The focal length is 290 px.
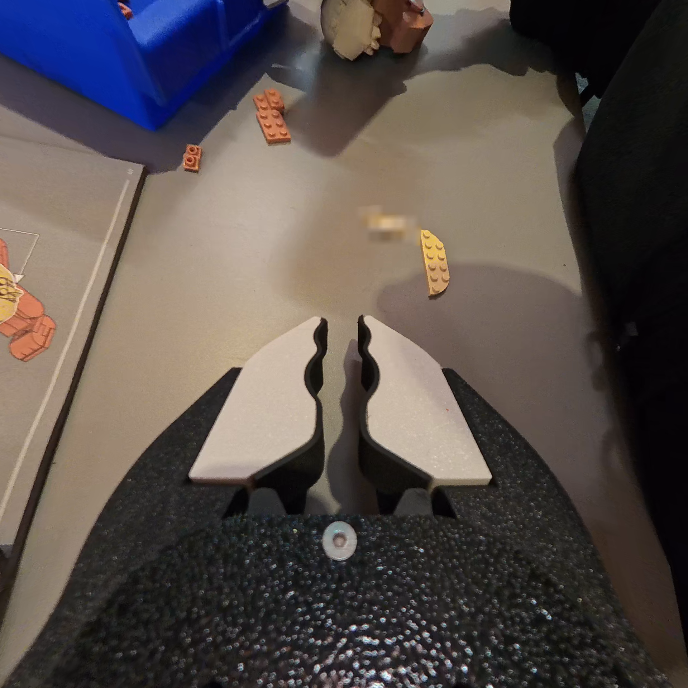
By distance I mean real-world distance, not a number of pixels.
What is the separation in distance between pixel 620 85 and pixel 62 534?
41.3 cm

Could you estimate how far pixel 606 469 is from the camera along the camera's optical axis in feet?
0.56

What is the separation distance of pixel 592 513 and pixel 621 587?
35 millimetres

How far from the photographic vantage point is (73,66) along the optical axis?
0.15 m

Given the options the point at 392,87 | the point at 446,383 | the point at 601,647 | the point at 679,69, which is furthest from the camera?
the point at 392,87

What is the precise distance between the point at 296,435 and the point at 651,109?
291 millimetres

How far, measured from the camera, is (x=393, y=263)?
0.18 m

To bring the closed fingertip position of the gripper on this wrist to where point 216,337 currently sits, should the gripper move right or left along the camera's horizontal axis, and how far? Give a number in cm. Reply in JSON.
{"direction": "left", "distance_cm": 6.3}

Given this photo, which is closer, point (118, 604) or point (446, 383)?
point (118, 604)

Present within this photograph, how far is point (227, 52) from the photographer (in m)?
0.18

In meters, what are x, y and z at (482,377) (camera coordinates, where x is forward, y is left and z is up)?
(0.173, -0.083, -0.020)

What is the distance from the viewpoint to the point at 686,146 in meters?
0.16

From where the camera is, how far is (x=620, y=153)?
204mm

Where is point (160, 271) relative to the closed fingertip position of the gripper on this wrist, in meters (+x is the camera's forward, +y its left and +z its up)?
(0.006, 0.094, 0.027)

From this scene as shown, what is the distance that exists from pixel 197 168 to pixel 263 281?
82 millimetres

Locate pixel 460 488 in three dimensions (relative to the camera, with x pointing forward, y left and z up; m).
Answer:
(0.062, -0.025, -0.031)

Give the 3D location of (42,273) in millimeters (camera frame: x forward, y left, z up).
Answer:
(133, 139, 33)

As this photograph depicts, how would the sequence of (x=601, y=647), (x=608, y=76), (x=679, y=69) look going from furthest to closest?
(x=608, y=76), (x=679, y=69), (x=601, y=647)

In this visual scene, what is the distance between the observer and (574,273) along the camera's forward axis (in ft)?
0.72

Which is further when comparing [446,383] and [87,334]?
[87,334]

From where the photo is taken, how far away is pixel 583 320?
0.674 feet

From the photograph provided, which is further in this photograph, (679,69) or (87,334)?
(679,69)

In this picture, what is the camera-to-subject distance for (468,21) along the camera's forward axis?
300 mm

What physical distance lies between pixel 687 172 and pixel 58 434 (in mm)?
337

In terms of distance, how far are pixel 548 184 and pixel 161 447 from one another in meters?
0.32

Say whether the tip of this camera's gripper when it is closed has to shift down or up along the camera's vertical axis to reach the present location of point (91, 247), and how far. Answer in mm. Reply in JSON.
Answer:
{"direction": "up", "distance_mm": 37}

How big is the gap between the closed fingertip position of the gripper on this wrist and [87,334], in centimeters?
11.5
